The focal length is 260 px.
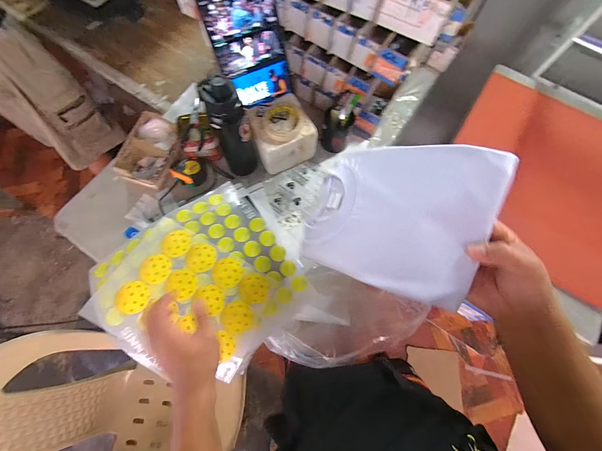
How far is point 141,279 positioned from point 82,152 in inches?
31.51

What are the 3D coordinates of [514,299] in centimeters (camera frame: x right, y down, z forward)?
(23.0, 8.0, 27.5)

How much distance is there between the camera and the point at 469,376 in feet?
3.915

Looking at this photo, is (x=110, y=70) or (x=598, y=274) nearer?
(x=598, y=274)

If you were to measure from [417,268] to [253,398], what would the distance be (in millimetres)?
1192

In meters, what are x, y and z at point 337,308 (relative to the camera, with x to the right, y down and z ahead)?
(0.111, 0.252, 0.775)

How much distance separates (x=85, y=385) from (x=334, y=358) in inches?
27.21

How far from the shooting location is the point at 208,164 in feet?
2.255

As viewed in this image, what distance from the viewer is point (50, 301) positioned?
4.077ft

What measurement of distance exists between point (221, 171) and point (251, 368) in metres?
0.967

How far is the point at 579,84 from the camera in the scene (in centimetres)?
77.8

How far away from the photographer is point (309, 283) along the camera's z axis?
2.623 ft

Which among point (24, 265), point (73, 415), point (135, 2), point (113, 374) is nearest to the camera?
point (73, 415)

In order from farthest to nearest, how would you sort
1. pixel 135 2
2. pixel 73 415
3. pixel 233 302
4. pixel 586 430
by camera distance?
1. pixel 135 2
2. pixel 73 415
3. pixel 233 302
4. pixel 586 430

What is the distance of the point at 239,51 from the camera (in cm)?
56.1

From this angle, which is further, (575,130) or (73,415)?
(73,415)

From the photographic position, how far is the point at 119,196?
67.9 centimetres

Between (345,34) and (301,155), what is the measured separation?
0.920ft

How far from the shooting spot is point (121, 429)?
75.5 cm

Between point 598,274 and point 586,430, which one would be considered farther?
point 598,274

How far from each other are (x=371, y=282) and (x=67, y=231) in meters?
0.744

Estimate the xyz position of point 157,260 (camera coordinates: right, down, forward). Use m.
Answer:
(-0.291, 0.072, 0.519)

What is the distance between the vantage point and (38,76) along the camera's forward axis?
0.764 meters
